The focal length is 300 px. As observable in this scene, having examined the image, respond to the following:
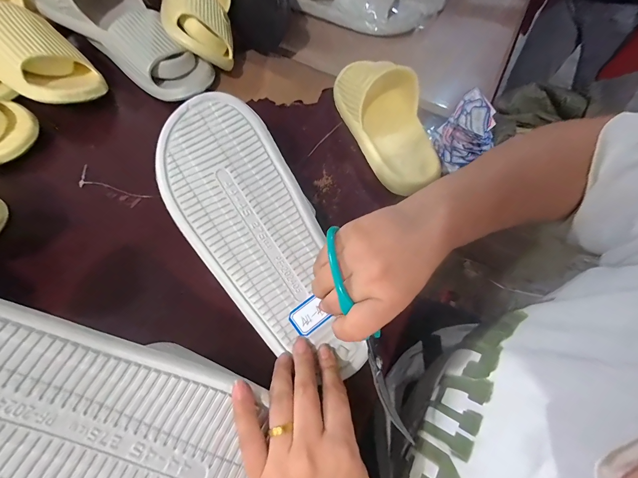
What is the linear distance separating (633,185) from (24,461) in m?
0.428

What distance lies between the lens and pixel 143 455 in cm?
18.7

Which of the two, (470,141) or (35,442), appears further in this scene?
(470,141)

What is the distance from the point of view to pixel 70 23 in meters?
0.430

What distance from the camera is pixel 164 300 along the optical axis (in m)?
0.289

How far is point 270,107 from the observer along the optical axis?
17.53 inches

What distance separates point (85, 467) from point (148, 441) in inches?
1.27

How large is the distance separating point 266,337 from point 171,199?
0.152m

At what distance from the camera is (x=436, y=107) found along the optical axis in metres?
0.473

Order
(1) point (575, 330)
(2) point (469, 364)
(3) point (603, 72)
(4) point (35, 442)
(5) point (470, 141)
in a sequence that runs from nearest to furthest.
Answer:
(4) point (35, 442)
(1) point (575, 330)
(2) point (469, 364)
(5) point (470, 141)
(3) point (603, 72)

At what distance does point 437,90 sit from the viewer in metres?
0.701

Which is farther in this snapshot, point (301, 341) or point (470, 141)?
point (470, 141)

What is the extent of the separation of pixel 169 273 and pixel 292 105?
0.957 feet

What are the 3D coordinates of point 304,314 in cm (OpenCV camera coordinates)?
(-1.3, 6.7, 26.6)

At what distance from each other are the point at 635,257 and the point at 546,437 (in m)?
0.148

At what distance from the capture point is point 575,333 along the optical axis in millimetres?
193

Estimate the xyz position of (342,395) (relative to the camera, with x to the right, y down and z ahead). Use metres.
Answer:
(0.017, 0.111, 0.214)

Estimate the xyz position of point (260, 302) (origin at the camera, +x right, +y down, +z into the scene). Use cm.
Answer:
(-5.2, 5.7, 26.6)

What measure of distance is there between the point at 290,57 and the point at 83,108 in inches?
12.83

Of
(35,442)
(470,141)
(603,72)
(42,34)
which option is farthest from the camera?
(603,72)

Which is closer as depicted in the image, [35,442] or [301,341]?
[35,442]

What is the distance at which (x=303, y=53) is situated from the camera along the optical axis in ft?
1.723

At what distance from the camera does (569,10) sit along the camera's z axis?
92.8 cm
